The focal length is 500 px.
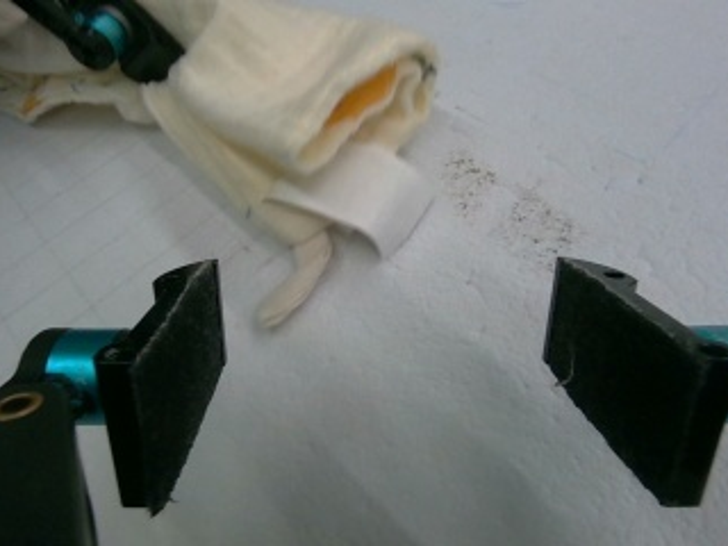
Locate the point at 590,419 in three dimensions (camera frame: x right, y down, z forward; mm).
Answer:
(39, 25, 87)

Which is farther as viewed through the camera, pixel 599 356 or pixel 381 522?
pixel 381 522

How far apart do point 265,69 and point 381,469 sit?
4.72 inches

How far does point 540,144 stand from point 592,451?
100 mm

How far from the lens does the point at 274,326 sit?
140 mm

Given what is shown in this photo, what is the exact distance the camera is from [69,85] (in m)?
0.198

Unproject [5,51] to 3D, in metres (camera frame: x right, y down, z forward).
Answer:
(-0.146, -0.091, 0.191)

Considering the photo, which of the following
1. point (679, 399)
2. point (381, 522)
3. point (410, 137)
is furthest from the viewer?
point (410, 137)

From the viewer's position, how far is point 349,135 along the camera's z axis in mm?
145

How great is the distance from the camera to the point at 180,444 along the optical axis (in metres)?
0.075

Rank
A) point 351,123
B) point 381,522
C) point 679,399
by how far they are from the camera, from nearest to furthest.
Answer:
1. point 679,399
2. point 381,522
3. point 351,123

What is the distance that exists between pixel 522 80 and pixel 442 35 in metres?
0.045

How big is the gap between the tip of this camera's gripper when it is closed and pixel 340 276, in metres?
0.036

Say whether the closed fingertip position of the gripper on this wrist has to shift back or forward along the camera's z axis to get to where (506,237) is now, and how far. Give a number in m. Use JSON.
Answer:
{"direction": "forward", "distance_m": 0.036}

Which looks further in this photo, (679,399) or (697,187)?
(697,187)

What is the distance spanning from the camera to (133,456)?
0.065 meters

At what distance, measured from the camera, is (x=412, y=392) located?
0.410 ft

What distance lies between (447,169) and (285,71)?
6.1 centimetres

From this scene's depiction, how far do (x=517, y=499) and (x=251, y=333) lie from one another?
0.258 feet

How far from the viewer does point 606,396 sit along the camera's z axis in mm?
82

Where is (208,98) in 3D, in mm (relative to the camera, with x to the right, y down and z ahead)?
(-48, -53, 148)

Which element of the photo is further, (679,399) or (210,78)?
(210,78)

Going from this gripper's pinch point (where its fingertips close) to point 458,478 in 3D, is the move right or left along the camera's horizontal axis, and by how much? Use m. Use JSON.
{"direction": "right", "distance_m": 0.019}

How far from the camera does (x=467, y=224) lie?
0.153m

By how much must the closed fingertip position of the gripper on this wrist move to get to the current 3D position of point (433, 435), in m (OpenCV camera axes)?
(0.014, 0.032, 0.006)

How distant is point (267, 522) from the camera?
4.37 inches
